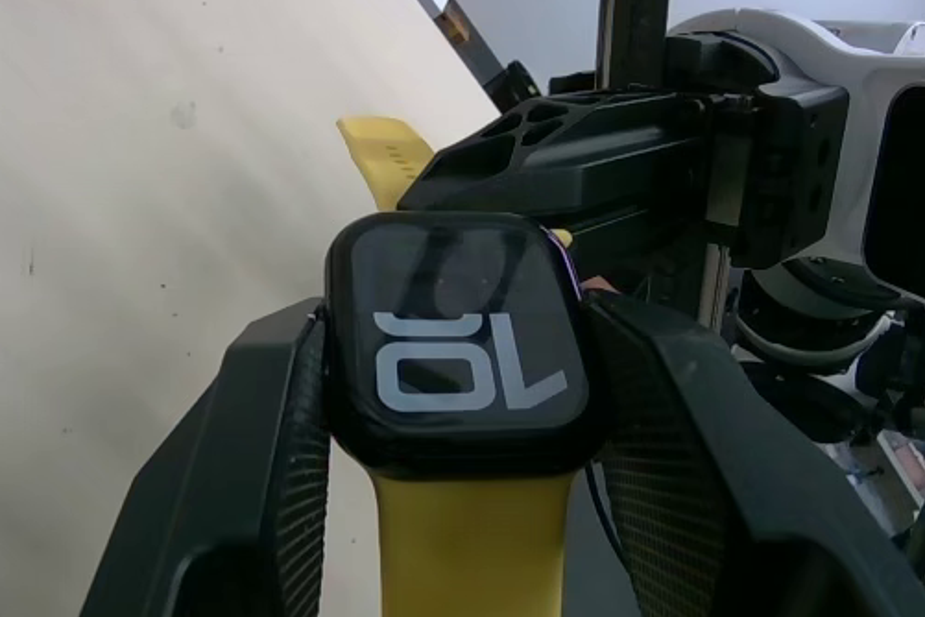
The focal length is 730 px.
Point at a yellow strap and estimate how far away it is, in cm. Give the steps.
Pixel: (471, 551)
Endpoints: (383, 582), (563, 584)
Span in the image = sqrt((563 - 383)^2 + (584 - 582)^2) = 180 px
Actual span: about 2.3 cm
Distance = focal length * actual span / span in the image = 730 * 2.3 / 180 = 9.3 cm
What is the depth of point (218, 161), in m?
0.247
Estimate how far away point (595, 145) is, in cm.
12.2
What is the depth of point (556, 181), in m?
0.114
